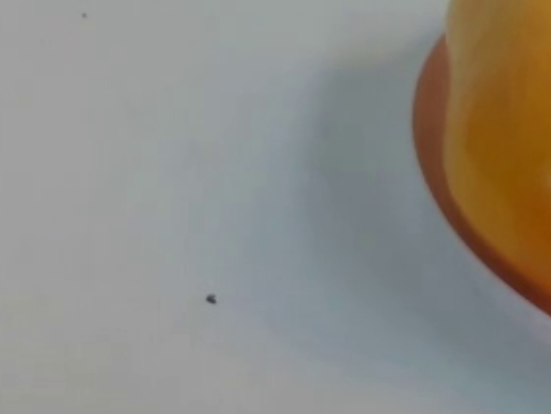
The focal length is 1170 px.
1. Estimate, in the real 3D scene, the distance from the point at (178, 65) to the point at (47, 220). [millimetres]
73
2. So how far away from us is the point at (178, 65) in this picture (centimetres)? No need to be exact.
36
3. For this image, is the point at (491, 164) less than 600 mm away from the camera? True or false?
true
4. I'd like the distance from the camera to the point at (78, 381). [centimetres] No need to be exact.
27
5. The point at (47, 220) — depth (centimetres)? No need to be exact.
31
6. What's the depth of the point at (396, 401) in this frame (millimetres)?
262
